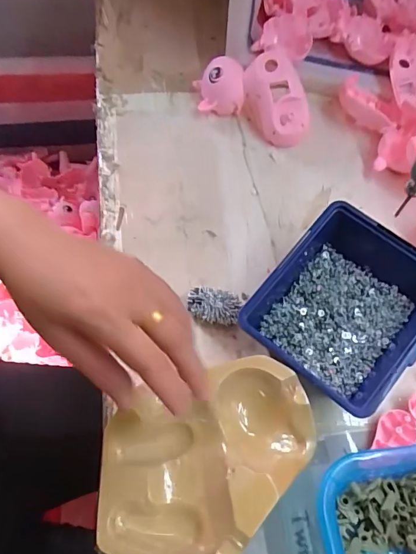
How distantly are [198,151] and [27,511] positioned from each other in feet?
1.641

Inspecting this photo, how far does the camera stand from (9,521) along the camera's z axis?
49.1 cm

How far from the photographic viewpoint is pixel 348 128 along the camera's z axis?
0.572 meters

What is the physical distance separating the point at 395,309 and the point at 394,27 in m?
0.453

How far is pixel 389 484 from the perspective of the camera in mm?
342

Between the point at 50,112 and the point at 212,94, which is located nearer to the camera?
the point at 212,94

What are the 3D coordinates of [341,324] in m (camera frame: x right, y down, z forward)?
(0.136, 0.049, 0.420)

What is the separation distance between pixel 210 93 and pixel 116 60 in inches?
5.97

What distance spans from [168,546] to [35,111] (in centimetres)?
107.8

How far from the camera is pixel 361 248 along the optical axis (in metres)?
0.429

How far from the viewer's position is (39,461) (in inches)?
20.26

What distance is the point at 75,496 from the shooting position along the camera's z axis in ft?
1.697

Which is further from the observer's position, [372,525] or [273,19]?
[273,19]

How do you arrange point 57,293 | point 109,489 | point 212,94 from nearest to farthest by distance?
point 57,293 → point 109,489 → point 212,94

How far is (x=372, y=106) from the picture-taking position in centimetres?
55.9

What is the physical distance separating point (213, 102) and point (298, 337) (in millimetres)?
332

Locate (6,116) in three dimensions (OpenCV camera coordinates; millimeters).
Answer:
(-511, -405, 1106)

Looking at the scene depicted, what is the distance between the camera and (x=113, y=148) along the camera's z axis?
546 millimetres

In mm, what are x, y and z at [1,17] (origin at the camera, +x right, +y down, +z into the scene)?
(-510, -638, 1095)

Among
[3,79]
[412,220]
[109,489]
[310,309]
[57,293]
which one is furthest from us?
[3,79]

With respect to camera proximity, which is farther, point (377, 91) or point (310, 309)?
point (377, 91)

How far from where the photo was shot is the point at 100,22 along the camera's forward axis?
2.178 feet

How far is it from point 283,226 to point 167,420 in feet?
0.861
